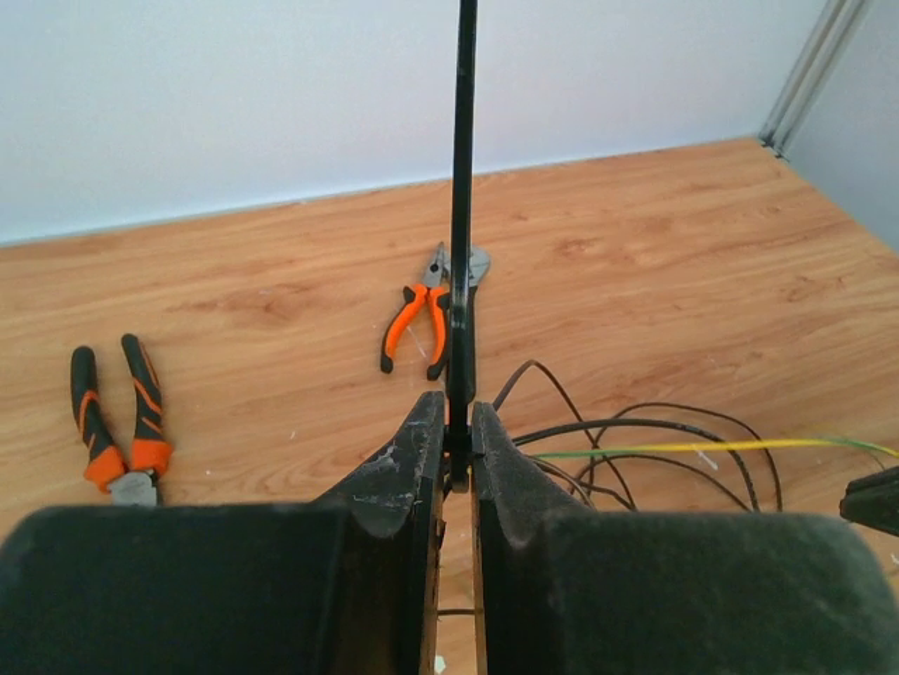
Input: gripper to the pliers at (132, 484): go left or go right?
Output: Left, judging by the image.
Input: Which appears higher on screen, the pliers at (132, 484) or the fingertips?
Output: The fingertips are higher in the image.
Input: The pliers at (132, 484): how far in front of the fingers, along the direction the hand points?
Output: About 3.1 inches, forward only.
